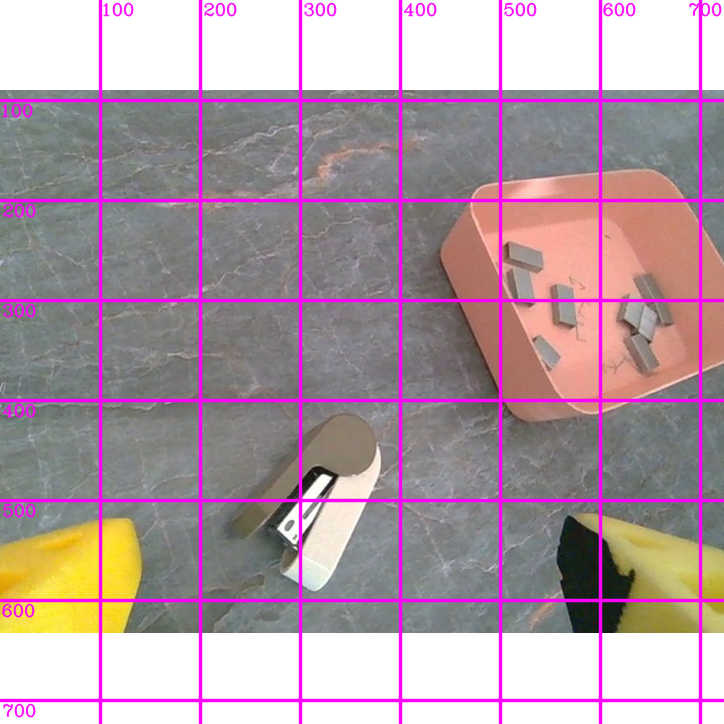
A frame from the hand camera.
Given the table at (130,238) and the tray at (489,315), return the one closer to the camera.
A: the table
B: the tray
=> A
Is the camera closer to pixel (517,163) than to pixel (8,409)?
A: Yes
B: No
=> B
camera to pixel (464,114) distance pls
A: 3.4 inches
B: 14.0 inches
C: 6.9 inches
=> B
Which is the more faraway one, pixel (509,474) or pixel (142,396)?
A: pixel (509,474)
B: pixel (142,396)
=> A
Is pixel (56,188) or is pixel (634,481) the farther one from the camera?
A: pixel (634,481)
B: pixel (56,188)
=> A
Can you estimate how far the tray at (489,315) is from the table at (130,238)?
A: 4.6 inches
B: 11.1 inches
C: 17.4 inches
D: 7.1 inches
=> D
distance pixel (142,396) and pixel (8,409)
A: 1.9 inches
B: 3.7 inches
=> A
